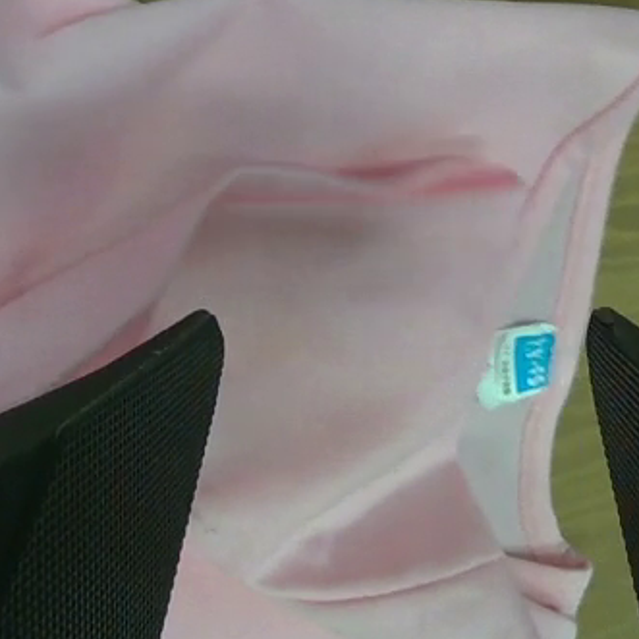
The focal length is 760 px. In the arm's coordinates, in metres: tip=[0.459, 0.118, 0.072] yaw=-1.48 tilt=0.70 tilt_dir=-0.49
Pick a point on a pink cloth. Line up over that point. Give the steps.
Pink cloth: pixel (58, 165)
Spot straight below the gripper: (318, 248)
Gap right in the image: about -0.058 m
Gap up in the image: about 0.028 m
Image right, in the arm's axes = (cos(yaw), sin(yaw)) = (cos(-1.48), sin(-1.48)) = (0.091, -0.996)
Image up, in the arm's axes = (-sin(yaw), cos(yaw)) = (0.996, 0.091)
Move = gap right * image right + gap up * image up = -0.058 * (0.091, -0.996) + 0.028 * (0.996, 0.091) = (0.023, 0.060) m
New position = tip + move = (0.459, 0.118) + (0.023, 0.060) = (0.482, 0.178) m
Length of the move = sqrt(0.023^2 + 0.060^2) = 0.064 m
Already lined up (within 0.02 m)? 0.064 >= 0.02, so no
